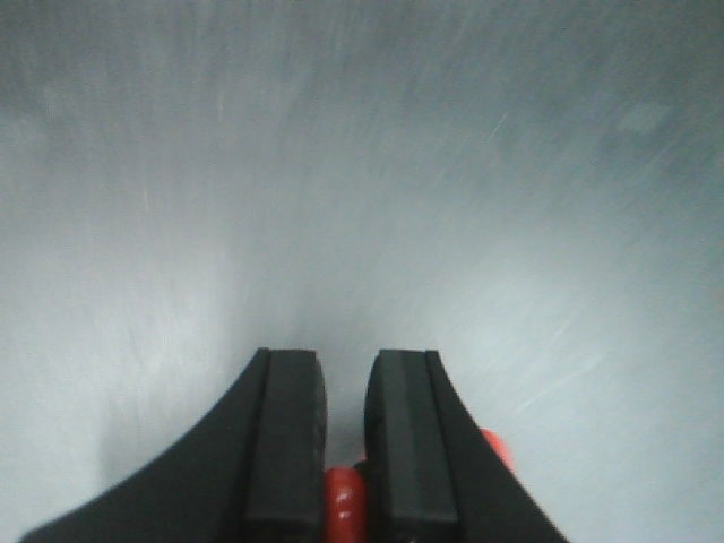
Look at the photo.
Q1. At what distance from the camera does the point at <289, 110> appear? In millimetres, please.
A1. 213 millimetres

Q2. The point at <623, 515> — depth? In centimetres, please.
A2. 20.2 centimetres

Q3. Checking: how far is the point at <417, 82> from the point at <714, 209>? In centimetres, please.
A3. 13.3 centimetres

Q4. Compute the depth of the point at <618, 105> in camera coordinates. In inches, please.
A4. 9.2 inches

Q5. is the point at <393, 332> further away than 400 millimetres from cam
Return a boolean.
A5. false

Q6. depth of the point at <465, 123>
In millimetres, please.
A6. 223 millimetres

